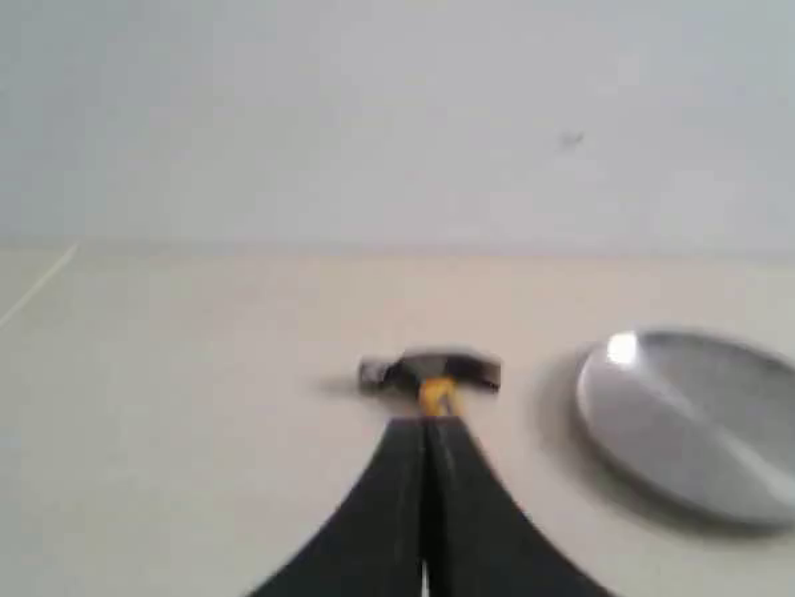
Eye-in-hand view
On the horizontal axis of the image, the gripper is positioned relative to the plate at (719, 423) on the left.
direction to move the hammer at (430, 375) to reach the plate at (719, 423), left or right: right
